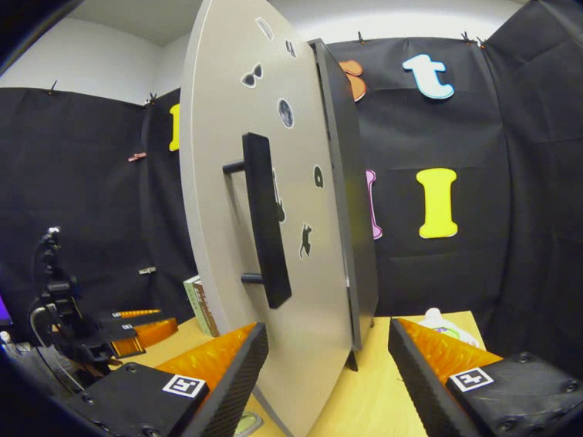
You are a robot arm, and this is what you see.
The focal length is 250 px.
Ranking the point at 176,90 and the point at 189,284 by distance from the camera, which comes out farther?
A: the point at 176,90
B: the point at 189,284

A

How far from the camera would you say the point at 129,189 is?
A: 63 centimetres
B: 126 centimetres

B

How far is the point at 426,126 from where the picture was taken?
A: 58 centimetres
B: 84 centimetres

B

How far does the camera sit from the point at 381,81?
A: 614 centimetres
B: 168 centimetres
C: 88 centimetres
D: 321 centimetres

C

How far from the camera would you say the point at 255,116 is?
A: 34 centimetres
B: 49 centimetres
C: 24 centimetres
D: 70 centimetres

C

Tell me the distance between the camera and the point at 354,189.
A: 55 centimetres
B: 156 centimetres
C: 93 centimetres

A

